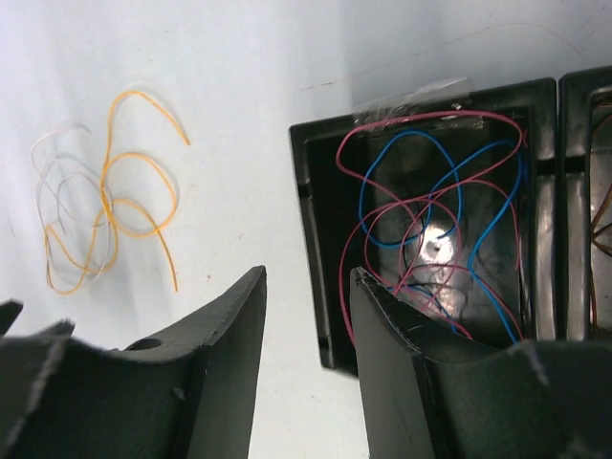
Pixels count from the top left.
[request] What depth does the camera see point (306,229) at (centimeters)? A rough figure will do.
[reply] 20
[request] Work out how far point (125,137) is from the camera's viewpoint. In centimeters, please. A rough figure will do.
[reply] 36
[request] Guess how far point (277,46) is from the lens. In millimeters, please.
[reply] 271
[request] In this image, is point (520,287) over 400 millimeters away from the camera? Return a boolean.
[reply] False
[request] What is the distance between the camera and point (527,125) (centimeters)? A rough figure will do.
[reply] 15
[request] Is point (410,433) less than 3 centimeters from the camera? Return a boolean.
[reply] False
